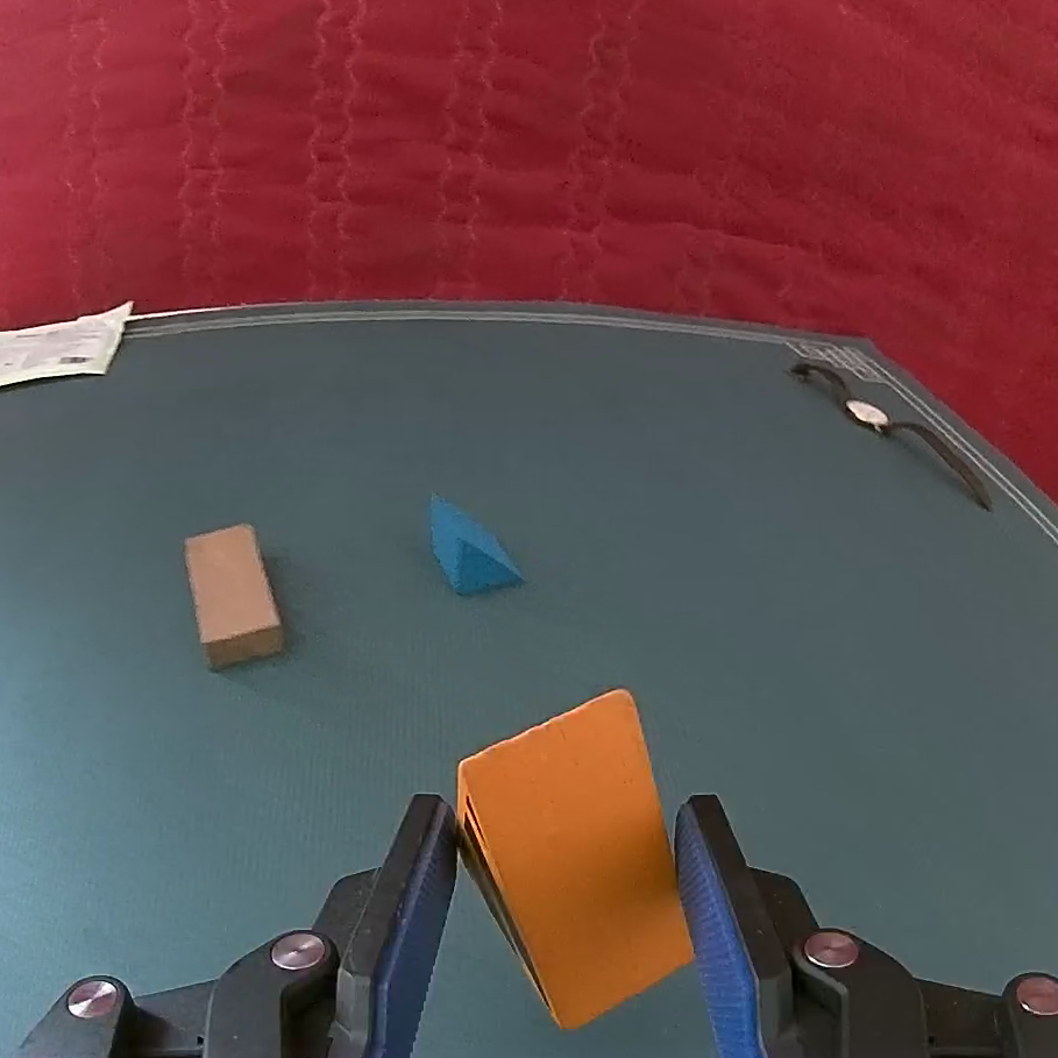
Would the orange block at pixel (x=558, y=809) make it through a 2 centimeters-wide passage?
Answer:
nope
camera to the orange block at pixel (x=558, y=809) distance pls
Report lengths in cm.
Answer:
around 10.6 centimeters
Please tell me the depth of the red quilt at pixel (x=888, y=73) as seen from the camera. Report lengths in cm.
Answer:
around 42.9 centimeters
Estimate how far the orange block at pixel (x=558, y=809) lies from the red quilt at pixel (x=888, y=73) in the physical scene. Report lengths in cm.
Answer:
around 65.0 centimeters
